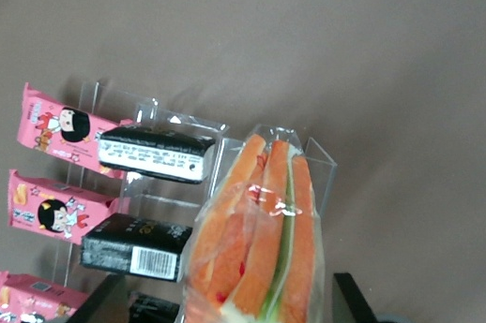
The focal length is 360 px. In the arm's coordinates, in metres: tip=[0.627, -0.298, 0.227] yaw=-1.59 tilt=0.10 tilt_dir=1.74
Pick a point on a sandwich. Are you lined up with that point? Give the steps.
Sandwich: pixel (256, 248)
Going straight down, the gripper lands at: (233, 277)
Gap right in the image ≈ 0.011 m
Gap up in the image ≈ 0.014 m
Image right, in the arm's axes = (cos(yaw), sin(yaw)) = (cos(-1.59), sin(-1.59)) = (-0.019, -1.000)
Image up, in the arm's axes = (-sin(yaw), cos(yaw)) = (1.000, -0.019)
Move = gap right × image right + gap up × image up = 0.011 × (-0.019, -1.000) + 0.014 × (1.000, -0.019) = (0.014, -0.011) m
Target = tip + move = (0.627, -0.298) + (0.014, -0.011) = (0.641, -0.309) m
Length of the move = √(0.014² + (-0.011)²) = 0.018 m
Lined up (within 0.02 m)? 0.018 < 0.02, so yes
